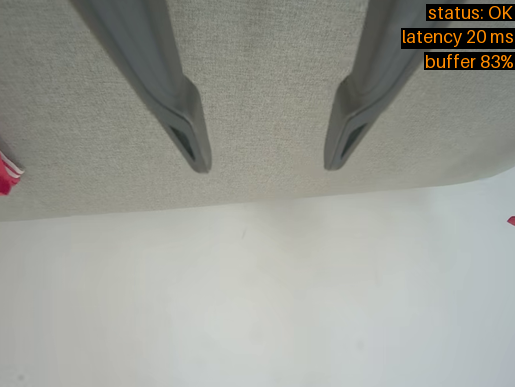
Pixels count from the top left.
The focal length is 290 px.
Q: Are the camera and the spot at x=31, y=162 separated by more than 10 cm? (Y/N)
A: Y
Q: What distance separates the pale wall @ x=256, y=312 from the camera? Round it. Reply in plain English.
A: From the viewpoint of this photo, the pale wall @ x=256, y=312 is 54 cm away.
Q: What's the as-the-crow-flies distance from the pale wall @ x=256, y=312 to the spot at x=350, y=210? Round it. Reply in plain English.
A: The estimated distance from the spot at x=350, y=210 to the pale wall @ x=256, y=312 is 31 cm.
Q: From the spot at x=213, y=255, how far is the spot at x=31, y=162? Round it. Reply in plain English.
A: The real-world distance between the spot at x=213, y=255 and the spot at x=31, y=162 is approximately 36 cm.
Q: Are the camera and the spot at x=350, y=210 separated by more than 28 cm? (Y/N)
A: Y
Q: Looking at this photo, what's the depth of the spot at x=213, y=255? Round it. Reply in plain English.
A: The spot at x=213, y=255 lies at roughly 57 cm from the camera.
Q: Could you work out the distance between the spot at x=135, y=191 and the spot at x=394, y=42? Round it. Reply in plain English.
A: Between the spot at x=135, y=191 and the spot at x=394, y=42, the distance is 35 cm.
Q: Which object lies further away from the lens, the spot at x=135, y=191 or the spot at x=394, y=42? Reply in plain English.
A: Between the spot at x=135, y=191 and the spot at x=394, y=42, the object deeper in the scene is the spot at x=135, y=191.
